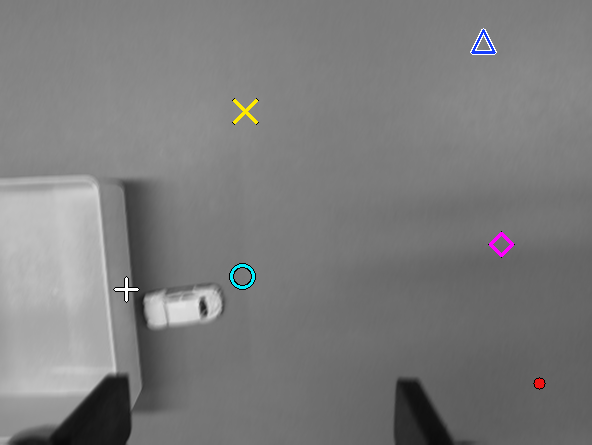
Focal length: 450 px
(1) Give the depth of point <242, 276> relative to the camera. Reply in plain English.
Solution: It's roughly 619 mm from the lens.
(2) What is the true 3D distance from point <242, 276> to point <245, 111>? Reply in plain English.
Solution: Best guess: 221 mm.
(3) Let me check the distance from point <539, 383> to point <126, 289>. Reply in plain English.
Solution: The distance is about 591 mm.
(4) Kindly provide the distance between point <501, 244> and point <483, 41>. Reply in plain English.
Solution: I get 265 mm.
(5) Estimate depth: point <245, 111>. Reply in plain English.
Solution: The camera is 590 mm from point <245, 111>.
